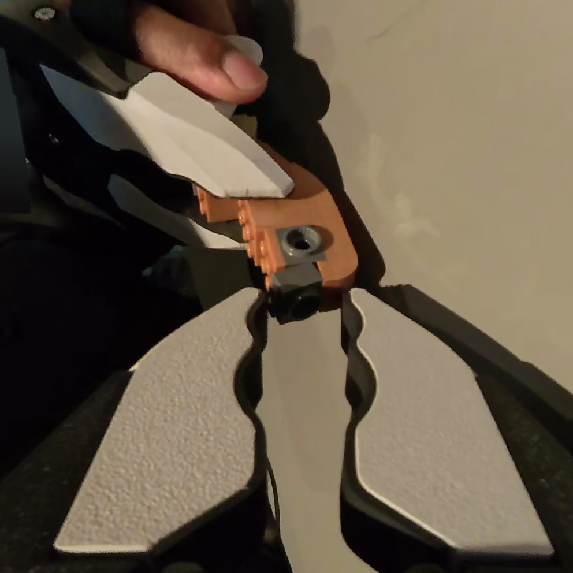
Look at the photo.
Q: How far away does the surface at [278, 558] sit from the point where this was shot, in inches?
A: Maybe 8.8 in.
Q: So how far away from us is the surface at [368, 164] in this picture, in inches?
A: About 6.2 in from the camera.
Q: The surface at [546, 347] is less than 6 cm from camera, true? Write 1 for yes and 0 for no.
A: 0
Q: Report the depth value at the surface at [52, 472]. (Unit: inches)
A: About 2.8 in from the camera.
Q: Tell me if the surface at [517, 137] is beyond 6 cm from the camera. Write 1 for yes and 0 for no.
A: 1
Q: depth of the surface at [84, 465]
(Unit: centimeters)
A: Depth: 7.3 cm.
